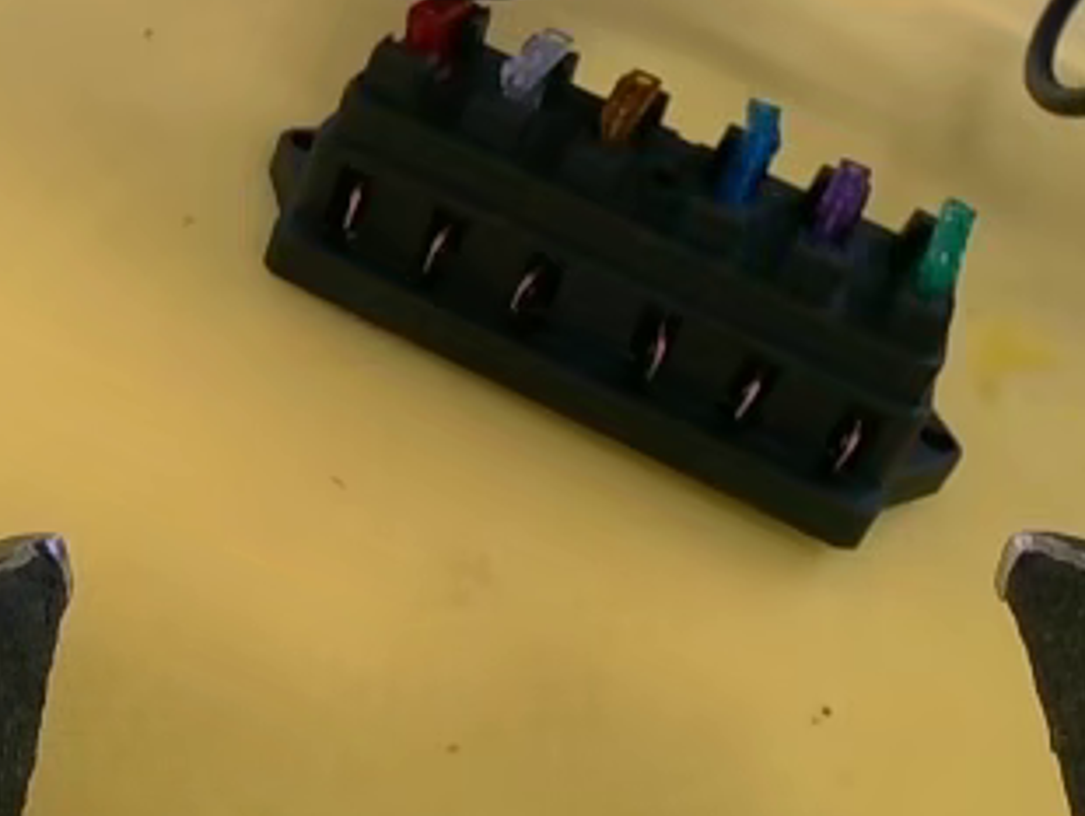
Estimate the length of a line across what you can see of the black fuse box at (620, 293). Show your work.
Real size ≈ 4.2 cm
Endpoints: (572, 415), (682, 142)
Apparent size = √((682 − 572)² + (415 − 142)²) = 294 px
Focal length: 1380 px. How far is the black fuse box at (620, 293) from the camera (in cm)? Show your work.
Depth = focal length × real size ÷ apparent size = 1380 × 4.2 ÷ 294 = 19.7 cm
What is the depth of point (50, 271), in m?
0.200
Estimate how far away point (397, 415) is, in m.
0.200
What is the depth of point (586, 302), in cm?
19.2
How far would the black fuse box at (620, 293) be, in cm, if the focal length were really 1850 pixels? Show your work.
Depth = focal length × real size ÷ apparent size = 1850 × 4.2 ÷ 294 = 26.4 cm
